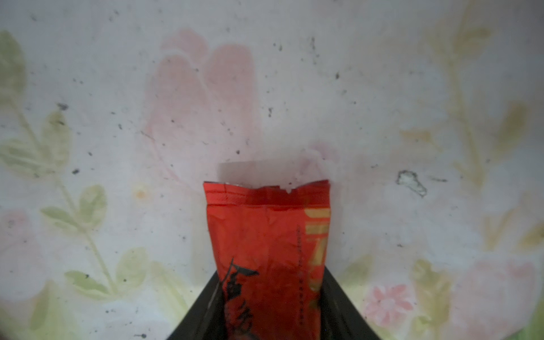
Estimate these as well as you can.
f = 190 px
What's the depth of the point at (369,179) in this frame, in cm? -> approx. 9.2 centimeters
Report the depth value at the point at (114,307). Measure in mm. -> approx. 113 millimeters
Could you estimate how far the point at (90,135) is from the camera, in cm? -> approx. 8.9 centimeters
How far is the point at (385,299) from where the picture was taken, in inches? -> approx. 4.3 inches
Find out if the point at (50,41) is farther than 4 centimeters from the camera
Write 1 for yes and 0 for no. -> 1
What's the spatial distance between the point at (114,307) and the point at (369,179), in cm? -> approx. 16.0 centimeters
